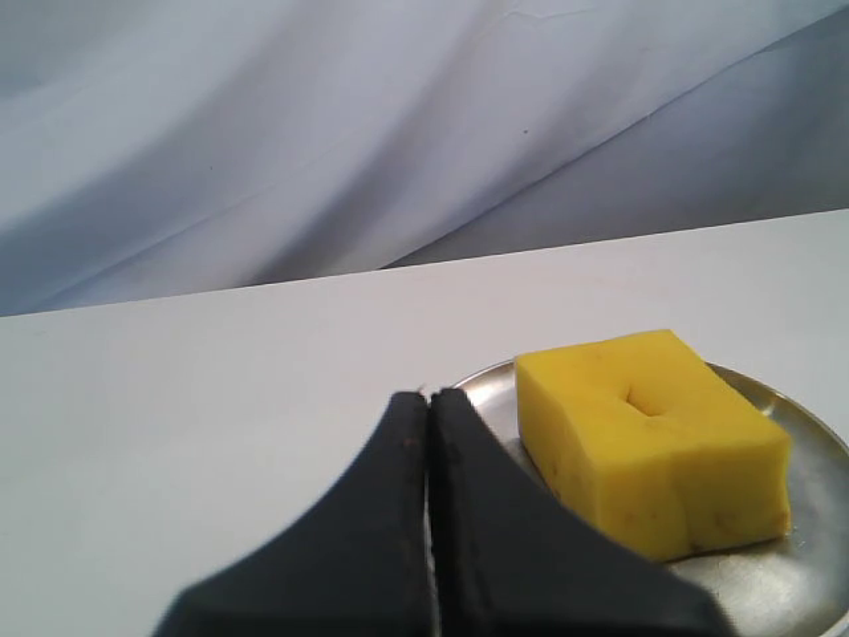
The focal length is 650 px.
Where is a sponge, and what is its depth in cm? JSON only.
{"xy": [650, 439], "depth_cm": 23.3}
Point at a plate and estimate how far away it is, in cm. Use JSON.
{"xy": [803, 599], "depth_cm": 22.2}
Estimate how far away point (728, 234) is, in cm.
53.0
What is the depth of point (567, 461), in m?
0.26
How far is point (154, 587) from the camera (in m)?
0.30
